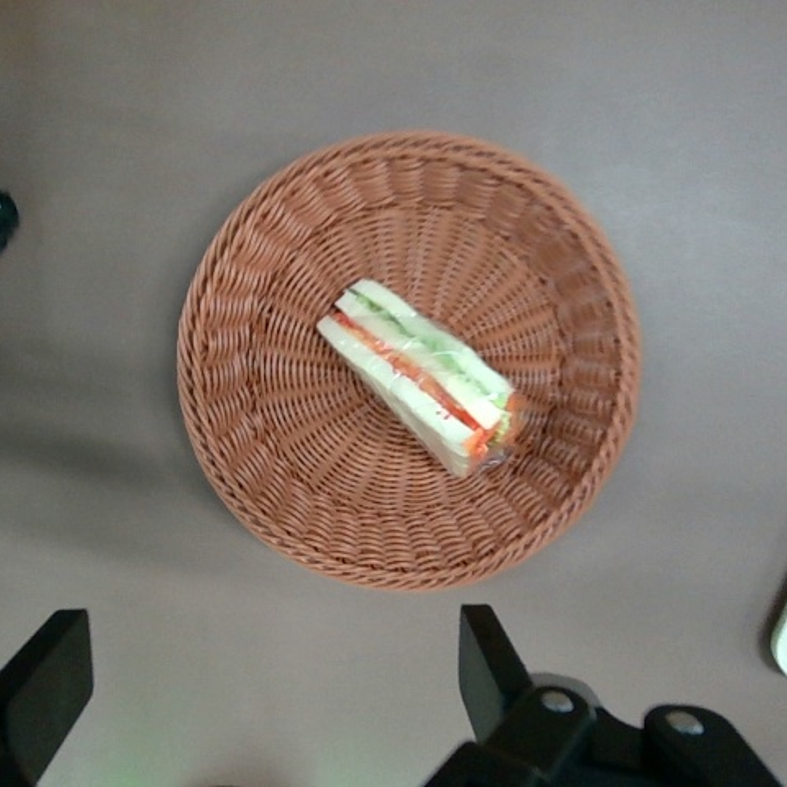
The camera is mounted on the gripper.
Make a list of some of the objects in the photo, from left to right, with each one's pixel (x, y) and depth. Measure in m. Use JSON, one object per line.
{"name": "wrapped sandwich", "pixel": [463, 410], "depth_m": 0.338}
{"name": "brown wicker basket", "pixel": [487, 245], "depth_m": 0.428}

